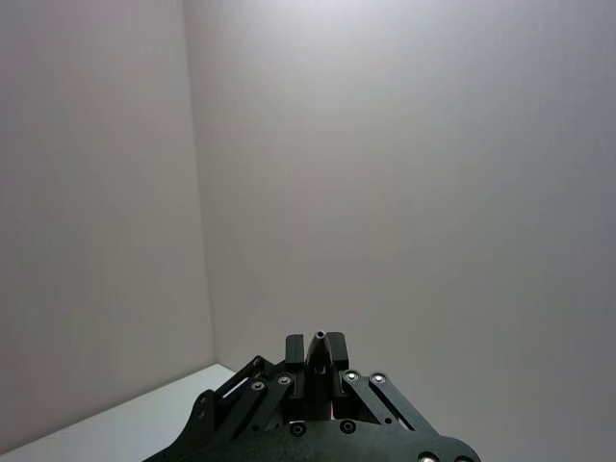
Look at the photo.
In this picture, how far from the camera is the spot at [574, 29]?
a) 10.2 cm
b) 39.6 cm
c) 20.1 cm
b
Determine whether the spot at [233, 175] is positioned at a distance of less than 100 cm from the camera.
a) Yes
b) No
a
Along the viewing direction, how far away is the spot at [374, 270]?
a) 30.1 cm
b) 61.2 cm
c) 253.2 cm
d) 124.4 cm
b
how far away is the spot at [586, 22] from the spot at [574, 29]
1.1 cm
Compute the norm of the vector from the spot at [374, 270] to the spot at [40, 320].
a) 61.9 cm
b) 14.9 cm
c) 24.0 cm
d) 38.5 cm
a
